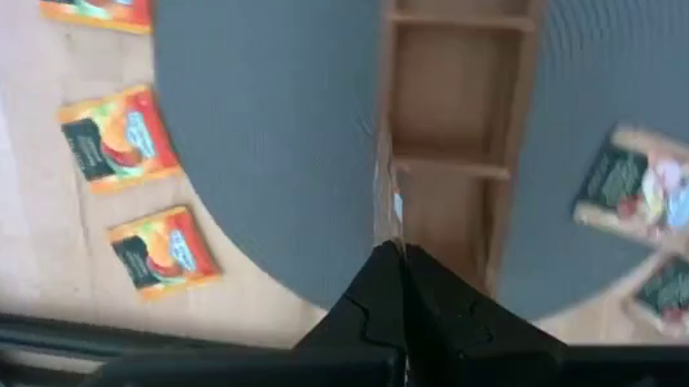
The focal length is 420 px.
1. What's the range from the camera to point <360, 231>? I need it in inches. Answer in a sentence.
Point <360, 231> lies at roughly 11.8 inches from the camera.
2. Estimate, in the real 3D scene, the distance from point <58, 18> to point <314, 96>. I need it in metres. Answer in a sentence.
Between point <58, 18> and point <314, 96>, the distance is 0.173 metres.
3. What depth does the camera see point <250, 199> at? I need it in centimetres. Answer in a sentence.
Along the camera's viewing axis, point <250, 199> is 30.2 centimetres out.
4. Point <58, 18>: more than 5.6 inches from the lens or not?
yes
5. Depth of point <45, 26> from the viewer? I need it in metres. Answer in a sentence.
Point <45, 26> is at a depth of 0.274 metres.
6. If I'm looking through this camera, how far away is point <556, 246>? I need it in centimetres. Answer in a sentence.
The z-distance from the camera to point <556, 246> is 28.7 centimetres.
